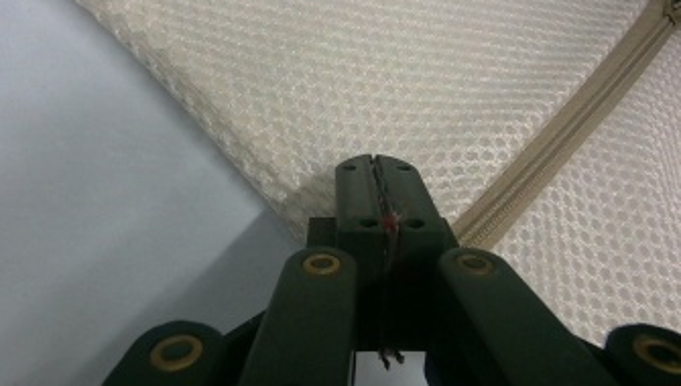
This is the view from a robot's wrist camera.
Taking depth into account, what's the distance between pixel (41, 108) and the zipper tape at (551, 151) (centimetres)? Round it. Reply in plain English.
The distance of pixel (41, 108) from the zipper tape at (551, 151) is about 14 centimeters.
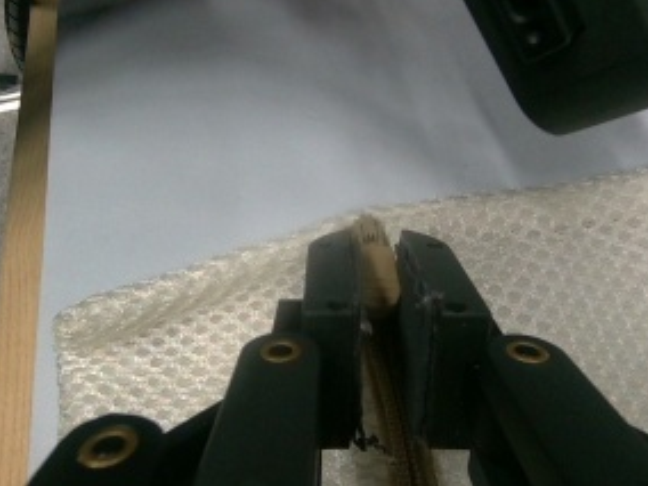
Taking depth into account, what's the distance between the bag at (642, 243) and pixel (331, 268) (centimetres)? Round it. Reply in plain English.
The distance of the bag at (642, 243) from pixel (331, 268) is about 8 centimeters.
